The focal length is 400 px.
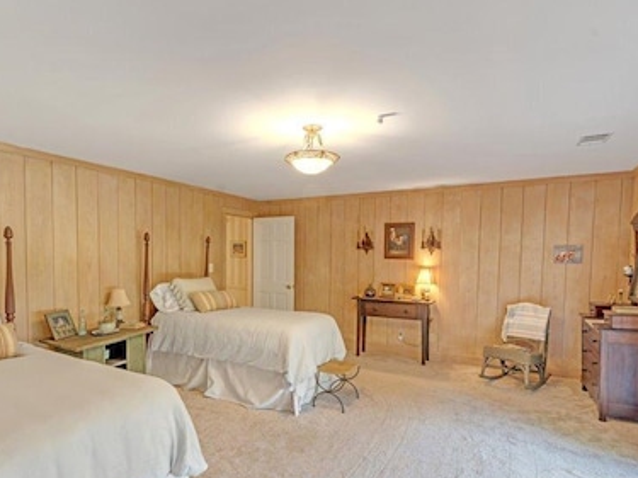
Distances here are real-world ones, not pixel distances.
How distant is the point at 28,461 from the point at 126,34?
5.77 feet

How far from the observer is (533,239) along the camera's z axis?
5112mm

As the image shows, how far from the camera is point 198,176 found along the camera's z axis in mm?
4728

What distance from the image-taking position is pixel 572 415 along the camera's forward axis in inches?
146

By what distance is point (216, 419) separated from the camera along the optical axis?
338 centimetres

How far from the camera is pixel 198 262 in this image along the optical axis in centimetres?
547

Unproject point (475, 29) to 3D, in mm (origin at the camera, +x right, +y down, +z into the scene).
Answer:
(620, -838, 1746)

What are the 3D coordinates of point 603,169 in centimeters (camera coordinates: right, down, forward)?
(299, -72, 461)

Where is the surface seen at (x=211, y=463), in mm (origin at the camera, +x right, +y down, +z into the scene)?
(-756, 1568, 2672)

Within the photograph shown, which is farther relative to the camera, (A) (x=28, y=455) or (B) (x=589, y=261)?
(B) (x=589, y=261)

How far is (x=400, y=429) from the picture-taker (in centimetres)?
331

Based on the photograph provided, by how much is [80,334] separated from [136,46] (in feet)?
9.66

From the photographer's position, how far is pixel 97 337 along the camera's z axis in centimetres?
359

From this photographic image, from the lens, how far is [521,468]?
2.78m

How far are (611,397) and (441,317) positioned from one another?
2150mm

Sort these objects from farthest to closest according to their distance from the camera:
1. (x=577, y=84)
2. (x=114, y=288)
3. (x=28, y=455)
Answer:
(x=114, y=288)
(x=577, y=84)
(x=28, y=455)

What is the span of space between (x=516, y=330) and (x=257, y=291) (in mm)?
3789

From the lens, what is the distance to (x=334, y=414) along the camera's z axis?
3.58 metres

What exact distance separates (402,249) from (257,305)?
254 cm

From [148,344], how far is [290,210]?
124 inches

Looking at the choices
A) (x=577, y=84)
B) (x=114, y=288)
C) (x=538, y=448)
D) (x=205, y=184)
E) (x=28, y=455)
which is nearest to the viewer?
(x=28, y=455)

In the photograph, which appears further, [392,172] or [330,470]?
[392,172]

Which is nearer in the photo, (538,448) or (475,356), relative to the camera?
(538,448)
